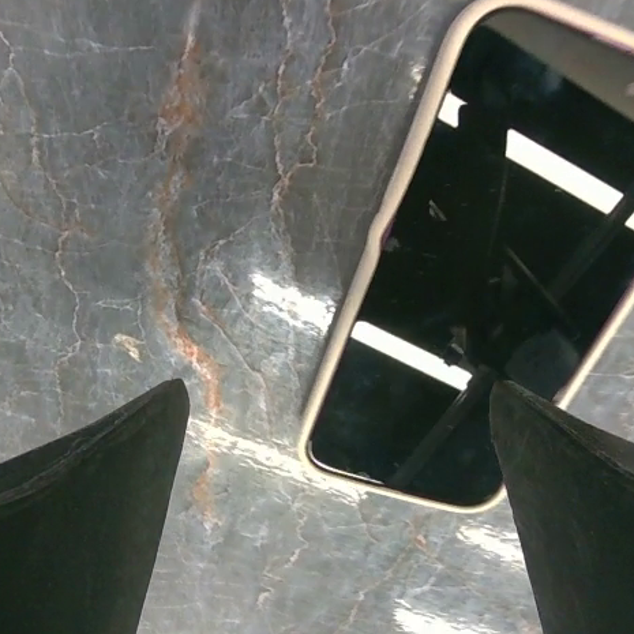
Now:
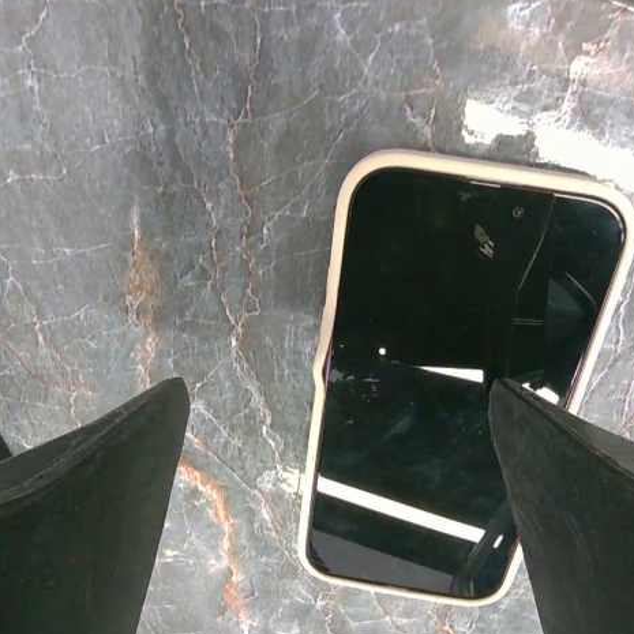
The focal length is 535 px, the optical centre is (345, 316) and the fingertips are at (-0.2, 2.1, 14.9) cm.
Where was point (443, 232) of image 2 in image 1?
[551, 96]
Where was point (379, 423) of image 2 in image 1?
[425, 308]
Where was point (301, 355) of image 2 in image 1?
[349, 223]
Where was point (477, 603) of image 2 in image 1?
[462, 510]
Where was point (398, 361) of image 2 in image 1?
[465, 238]
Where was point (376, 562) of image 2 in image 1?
[376, 459]
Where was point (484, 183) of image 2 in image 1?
[613, 44]
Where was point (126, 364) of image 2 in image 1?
[139, 205]
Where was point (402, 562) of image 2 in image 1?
[403, 456]
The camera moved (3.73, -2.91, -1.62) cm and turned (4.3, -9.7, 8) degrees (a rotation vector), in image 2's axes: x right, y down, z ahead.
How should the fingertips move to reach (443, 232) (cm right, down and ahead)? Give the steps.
Same point in image 1: (551, 96)
Lens distortion: small
With the camera's turn undone = (551, 96) rotated by (-4.3, 9.7, -8) degrees = (622, 93)
Disparity in x = 622 - 443 = 179 px
Pixels from centre = 622 - 345 = 277 px
Depth = (focal length * move right - pixels from centre * move ahead) / disparity = (535 * 3.73 - 277 * (-1.62)) / 179 = (1995.55 - (-448.74)) / 179 = 2444.29 / 179 = 13.7 cm
Right of the camera = (x - centre x) * depth / focal length = (443 - 345) * 13.7 / 535 = 2.5 cm
Down from the camera = (y - centre y) * depth / focal length = (232 - 316) * 13.7 / 535 = -2.2 cm
Offset = (right, down, depth) - fingertips = (2.5, -2.2, 13.7) - (-0.2, 2.1, 14.9) = (2.7, -4.3, -1.2) cm
Between the fingers? no
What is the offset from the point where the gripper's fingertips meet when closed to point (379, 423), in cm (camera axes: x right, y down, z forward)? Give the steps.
Same point in image 1: (425, 308)
Lens distortion: small
With the camera's turn undone = (425, 308) rotated by (-4.3, 9.7, -8) degrees = (522, 331)
Disparity in x = 522 - 379 = 143 px
Pixels from centre = 522 - 345 = 177 px
Depth = (focal length * move right - pixels from centre * move ahead) / disparity = (535 * 3.73 - 177 * (-1.62)) / 143 = (1995.55 - (-286.74)) / 143 = 2282.29 / 143 = 16.0 cm
Right of the camera = (x - centre x) * depth / focal length = (379 - 345) * 16.0 / 535 = 1.0 cm
Down from the camera = (y - centre y) * depth / focal length = (423 - 316) * 16.0 / 535 = 3.2 cm
Offset = (right, down, depth) - fingertips = (1.0, 3.2, 16.0) - (-0.2, 2.1, 14.9) = (1.2, 1.1, 1.1) cm
Between the fingers? maybe
